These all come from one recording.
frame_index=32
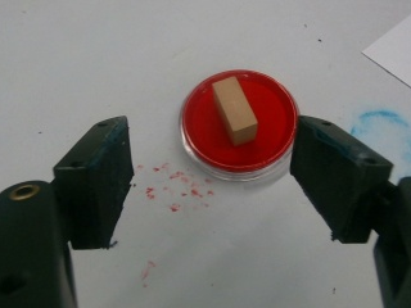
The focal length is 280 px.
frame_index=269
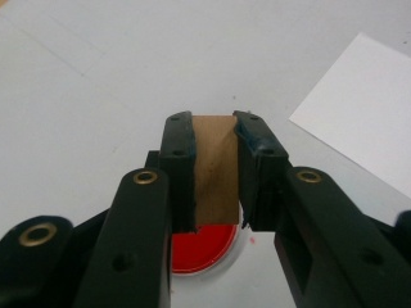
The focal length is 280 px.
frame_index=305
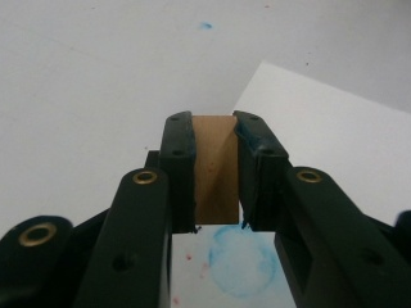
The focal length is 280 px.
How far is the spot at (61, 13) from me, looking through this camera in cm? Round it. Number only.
30

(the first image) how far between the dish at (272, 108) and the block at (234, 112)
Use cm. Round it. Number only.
4

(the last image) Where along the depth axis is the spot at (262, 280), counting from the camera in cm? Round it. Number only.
19

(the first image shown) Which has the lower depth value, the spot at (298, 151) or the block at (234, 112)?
spot at (298, 151)

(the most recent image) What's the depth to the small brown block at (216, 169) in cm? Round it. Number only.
10

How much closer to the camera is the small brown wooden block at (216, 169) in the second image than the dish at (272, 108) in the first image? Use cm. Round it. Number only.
8

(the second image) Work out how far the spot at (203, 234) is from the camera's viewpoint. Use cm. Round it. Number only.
19

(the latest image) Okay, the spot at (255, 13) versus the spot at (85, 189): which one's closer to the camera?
spot at (85, 189)

